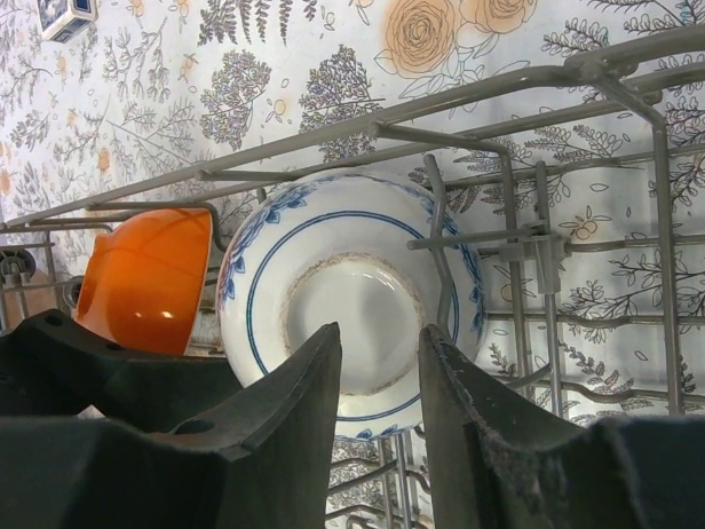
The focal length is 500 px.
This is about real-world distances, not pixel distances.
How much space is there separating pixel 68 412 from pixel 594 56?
9.74 inches

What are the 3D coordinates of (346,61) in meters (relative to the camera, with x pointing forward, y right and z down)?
(0.256, -0.003, -0.104)

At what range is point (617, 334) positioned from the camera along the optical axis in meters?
0.187

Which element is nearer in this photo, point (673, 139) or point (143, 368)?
point (673, 139)

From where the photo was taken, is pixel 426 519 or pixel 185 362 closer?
pixel 185 362

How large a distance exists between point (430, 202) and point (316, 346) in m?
0.095

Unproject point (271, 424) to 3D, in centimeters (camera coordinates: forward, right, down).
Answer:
(7.6, -1.2, 2.4)

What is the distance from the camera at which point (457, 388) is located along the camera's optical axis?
9.1 cm

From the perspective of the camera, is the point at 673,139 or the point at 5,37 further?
the point at 5,37

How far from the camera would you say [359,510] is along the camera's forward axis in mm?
288

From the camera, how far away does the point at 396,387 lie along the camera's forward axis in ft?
0.559

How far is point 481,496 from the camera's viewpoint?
0.054m

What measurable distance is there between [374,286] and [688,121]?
0.402 ft

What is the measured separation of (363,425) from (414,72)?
0.521ft

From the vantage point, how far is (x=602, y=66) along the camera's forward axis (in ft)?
0.321

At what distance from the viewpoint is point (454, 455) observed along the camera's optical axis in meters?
0.073

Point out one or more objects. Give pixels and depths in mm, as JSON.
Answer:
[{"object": "orange bowl", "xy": [149, 275], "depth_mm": 273}]

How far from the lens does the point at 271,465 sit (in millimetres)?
62
